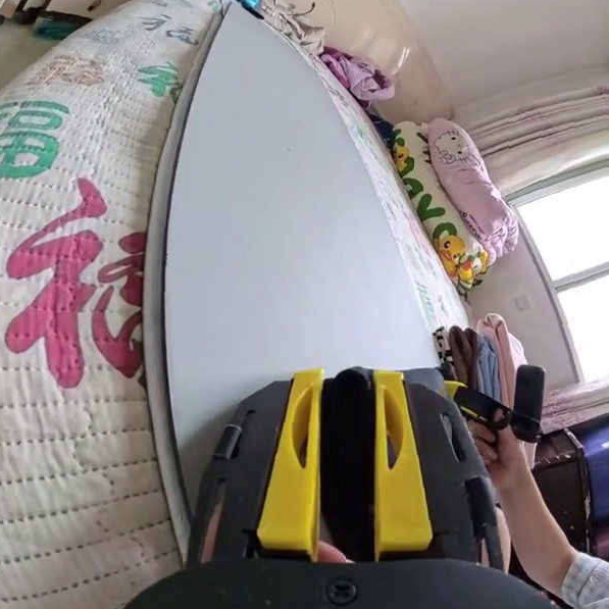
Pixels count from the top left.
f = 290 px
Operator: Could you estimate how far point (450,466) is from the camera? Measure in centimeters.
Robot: 6.4 cm
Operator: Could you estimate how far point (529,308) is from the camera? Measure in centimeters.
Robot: 148.1 cm
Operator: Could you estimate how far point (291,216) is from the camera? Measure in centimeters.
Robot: 28.3 cm
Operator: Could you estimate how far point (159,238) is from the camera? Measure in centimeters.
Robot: 16.1 cm
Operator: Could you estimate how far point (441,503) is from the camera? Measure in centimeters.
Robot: 5.4 cm
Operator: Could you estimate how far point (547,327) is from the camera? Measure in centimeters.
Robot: 139.0 cm
